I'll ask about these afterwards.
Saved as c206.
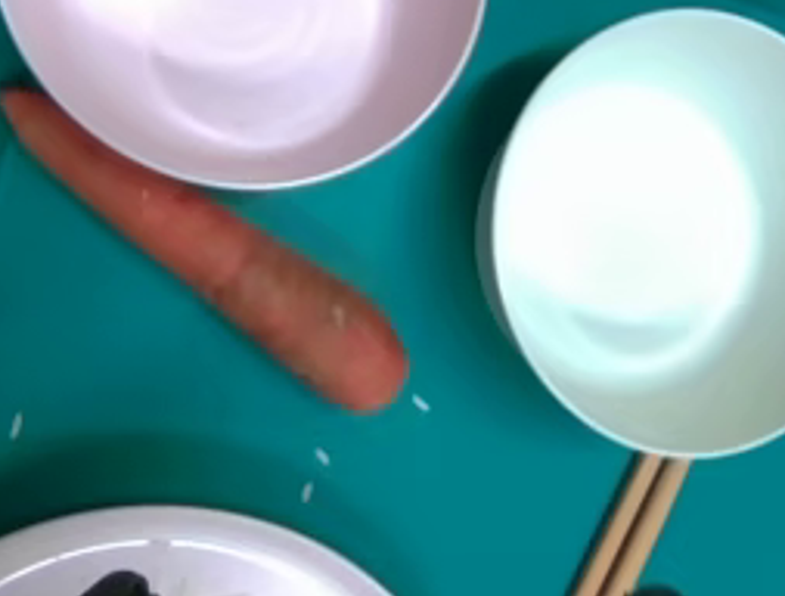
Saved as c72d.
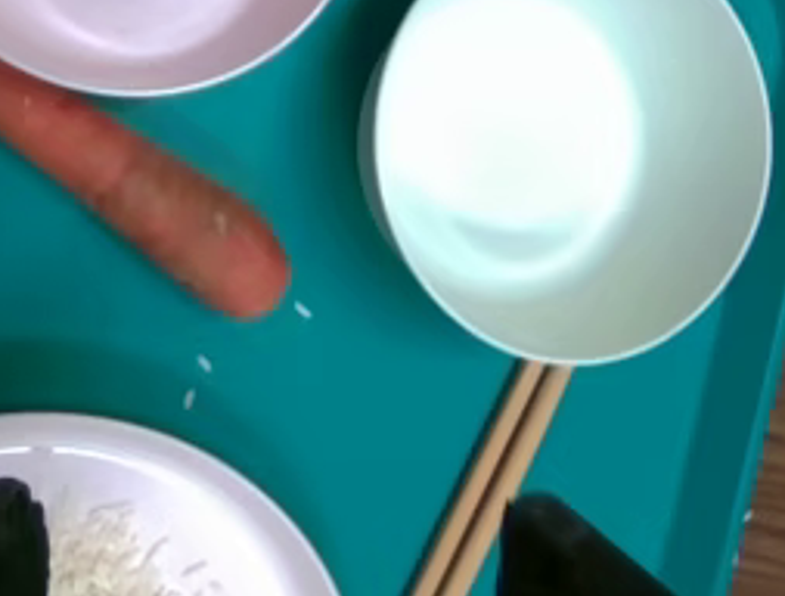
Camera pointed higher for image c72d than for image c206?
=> No
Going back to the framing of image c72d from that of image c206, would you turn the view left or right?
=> Right
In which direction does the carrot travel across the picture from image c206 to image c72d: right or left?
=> Left
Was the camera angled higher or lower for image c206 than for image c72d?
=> Higher
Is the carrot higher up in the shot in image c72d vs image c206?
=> Yes
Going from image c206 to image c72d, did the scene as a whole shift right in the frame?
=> No
